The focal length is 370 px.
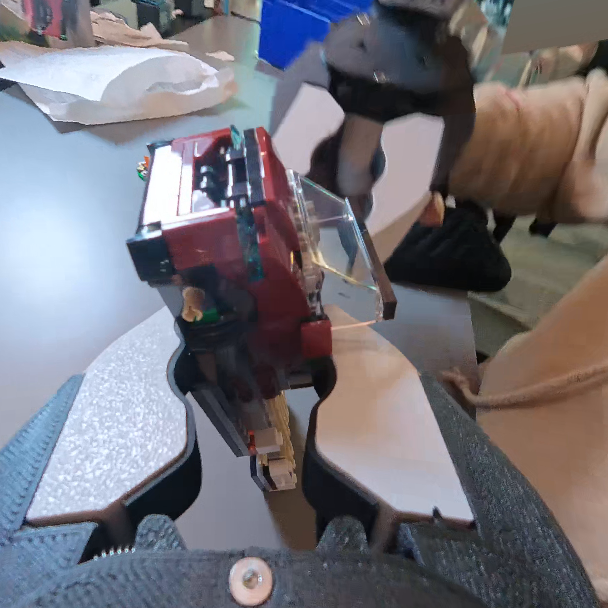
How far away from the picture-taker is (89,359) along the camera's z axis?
0.725ft

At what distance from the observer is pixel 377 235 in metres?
0.17

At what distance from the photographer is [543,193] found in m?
0.36

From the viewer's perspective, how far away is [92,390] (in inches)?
3.10

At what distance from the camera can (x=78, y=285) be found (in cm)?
25.7

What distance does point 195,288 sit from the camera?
0.280 feet

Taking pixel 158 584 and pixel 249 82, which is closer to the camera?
pixel 158 584

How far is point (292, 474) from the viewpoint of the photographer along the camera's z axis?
186 mm

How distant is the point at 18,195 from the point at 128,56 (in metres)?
0.25

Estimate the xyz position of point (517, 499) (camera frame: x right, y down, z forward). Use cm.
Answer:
(3.7, 3.5, 6.8)

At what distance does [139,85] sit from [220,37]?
1.776ft

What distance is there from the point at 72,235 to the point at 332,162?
0.22 metres

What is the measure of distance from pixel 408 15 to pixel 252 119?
35.6cm

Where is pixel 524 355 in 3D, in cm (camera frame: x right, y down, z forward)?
(14.5, 3.6, 26.9)

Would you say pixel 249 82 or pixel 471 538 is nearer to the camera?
pixel 471 538

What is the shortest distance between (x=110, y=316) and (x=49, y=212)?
0.432 ft

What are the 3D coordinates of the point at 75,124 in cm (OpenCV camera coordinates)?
(-26.4, -20.4, 40.0)

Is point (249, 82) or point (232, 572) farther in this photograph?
point (249, 82)

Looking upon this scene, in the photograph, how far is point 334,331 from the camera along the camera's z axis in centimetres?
11.2

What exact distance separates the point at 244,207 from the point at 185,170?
2.3 centimetres

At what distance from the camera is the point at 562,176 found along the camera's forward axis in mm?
353
